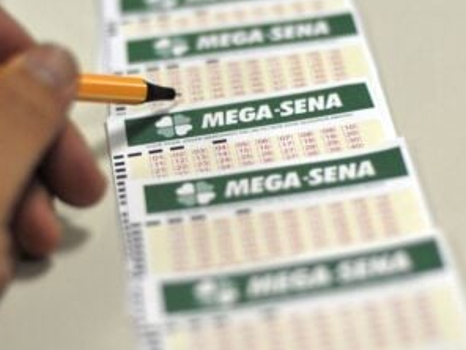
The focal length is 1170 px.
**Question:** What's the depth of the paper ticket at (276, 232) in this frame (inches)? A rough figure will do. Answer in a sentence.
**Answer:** The z-distance from the camera to the paper ticket at (276, 232) is 12 in.

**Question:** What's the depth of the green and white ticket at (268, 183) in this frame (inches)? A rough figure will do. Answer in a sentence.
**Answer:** The z-distance from the camera to the green and white ticket at (268, 183) is 13 in.

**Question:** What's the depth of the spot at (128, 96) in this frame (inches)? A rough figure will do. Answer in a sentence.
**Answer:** The z-distance from the camera to the spot at (128, 96) is 13 in.

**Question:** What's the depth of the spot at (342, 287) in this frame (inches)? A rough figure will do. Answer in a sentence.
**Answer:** The z-distance from the camera to the spot at (342, 287) is 12 in.

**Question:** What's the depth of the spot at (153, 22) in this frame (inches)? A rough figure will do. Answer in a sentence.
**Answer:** The z-distance from the camera to the spot at (153, 22) is 15 in.

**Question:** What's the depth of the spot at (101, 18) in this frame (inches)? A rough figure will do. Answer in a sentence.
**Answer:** The z-distance from the camera to the spot at (101, 18) is 15 in.

